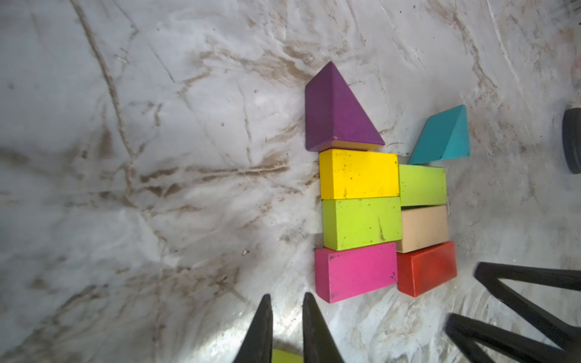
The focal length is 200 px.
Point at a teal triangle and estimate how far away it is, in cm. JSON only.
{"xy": [439, 138], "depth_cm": 16.8}
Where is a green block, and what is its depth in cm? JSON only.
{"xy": [362, 224], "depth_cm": 13.4}
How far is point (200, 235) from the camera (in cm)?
10.6
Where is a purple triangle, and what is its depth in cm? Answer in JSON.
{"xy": [336, 113], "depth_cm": 11.1}
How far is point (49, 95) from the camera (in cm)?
8.4
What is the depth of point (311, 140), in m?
0.129
